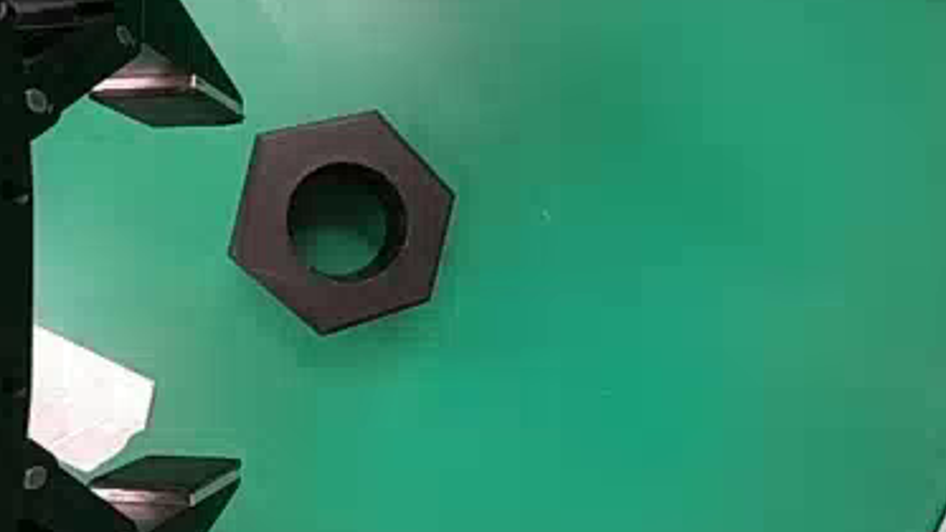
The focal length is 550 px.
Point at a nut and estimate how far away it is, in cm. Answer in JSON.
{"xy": [338, 302], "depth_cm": 24.0}
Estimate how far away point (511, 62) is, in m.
0.314
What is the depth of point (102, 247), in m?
0.252
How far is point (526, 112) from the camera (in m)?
0.321
